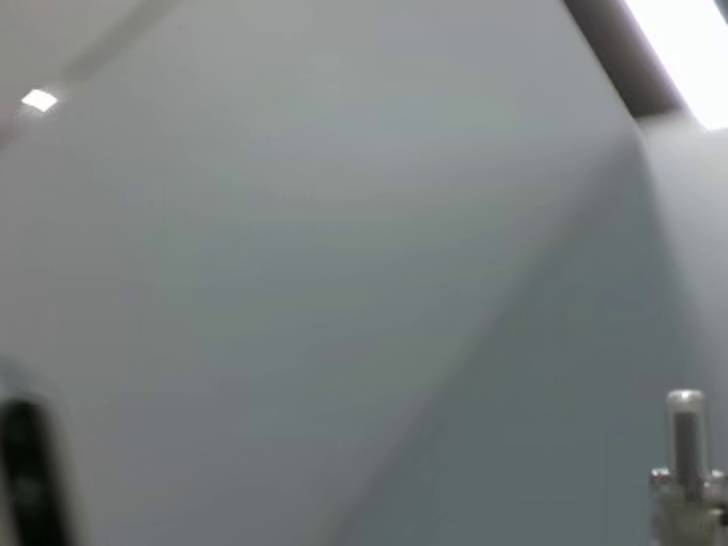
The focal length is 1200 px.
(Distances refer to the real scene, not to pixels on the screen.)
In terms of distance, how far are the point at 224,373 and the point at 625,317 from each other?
0.997 ft

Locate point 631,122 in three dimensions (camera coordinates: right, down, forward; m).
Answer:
(0.256, -0.144, 1.152)

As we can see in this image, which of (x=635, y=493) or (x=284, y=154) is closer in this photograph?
(x=635, y=493)

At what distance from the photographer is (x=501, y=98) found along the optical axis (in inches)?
41.68

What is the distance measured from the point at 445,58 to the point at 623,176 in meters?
0.196

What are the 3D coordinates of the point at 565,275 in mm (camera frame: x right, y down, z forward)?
(169, 3, 1009)

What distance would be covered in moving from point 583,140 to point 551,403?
0.328 metres

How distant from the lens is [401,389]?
983 mm

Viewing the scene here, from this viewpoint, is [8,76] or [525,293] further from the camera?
[525,293]

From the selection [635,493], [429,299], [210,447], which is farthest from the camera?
[429,299]

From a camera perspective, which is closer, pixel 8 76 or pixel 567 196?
pixel 8 76

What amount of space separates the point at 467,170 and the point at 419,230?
0.248 feet

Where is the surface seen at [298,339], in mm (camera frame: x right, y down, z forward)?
(-50, 51, 925)

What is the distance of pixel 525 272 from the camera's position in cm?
105.9

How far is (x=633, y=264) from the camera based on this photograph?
0.959m

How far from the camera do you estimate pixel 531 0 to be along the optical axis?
1084mm

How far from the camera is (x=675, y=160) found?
3.417 ft

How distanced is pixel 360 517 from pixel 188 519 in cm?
14.0

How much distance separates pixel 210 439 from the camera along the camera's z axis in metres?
0.878

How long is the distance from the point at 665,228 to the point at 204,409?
0.395m

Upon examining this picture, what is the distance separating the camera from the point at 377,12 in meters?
0.979

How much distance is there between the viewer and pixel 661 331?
0.869m

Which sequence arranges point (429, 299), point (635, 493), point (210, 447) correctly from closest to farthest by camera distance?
1. point (635, 493)
2. point (210, 447)
3. point (429, 299)
